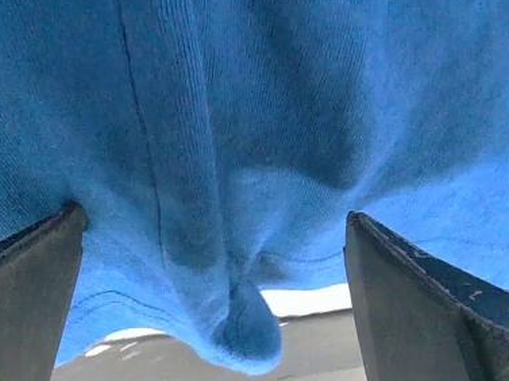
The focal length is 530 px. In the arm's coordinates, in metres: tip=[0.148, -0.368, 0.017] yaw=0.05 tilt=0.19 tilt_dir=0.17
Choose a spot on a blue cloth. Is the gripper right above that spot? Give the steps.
Blue cloth: pixel (226, 39)
Where the gripper would land: (210, 221)
Error right in the picture ≈ 0.007 m
Error up in the picture ≈ 0.054 m
Picture right, in the arm's axes = (cos(yaw), sin(yaw)) = (cos(0.05), sin(0.05)) = (0.999, 0.050)
Picture up, in the arm's axes = (-sin(yaw), cos(yaw)) = (-0.050, 0.999)
Move = error right × picture right + error up × picture up = 0.007 × (0.999, 0.050) + 0.054 × (-0.050, 0.999) = (0.004, 0.054) m
New position = tip + move = (0.148, -0.368) + (0.004, 0.054) = (0.152, -0.314) m
Length of the move = √(0.004² + 0.054²) = 0.054 m
Lined up (within 0.02 m)? 0.054 ≥ 0.02, so no
